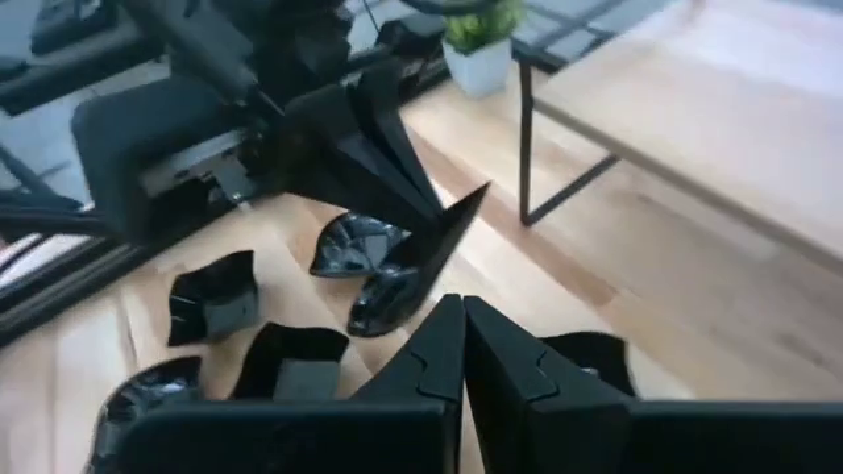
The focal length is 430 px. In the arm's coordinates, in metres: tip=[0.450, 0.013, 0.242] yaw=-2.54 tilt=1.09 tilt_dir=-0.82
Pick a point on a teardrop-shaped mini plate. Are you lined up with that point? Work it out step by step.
Teardrop-shaped mini plate: pixel (215, 291)
Where the gripper would land if lowered straight down: below the picture
Error right in the picture: about -0.273 m
Error up in the picture: about 0.174 m
Picture right, in the arm's axes = (cos(yaw), sin(yaw)) = (cos(-2.54), sin(-2.54)) = (-0.824, -0.566)
Picture up, in the arm's axes = (-sin(yaw), cos(yaw)) = (0.566, -0.824)
Move = error right * picture right + error up * picture up = -0.273 * (-0.824, -0.566) + 0.174 * (0.566, -0.824) = (0.323, 0.011) m
New position = tip + move = (0.450, 0.013) + (0.323, 0.011) = (0.773, 0.024) m
Length of the move = sqrt(0.323^2 + 0.011^2) = 0.323 m
Lined up (within 0.02 m)? 0.323 >= 0.02, so no
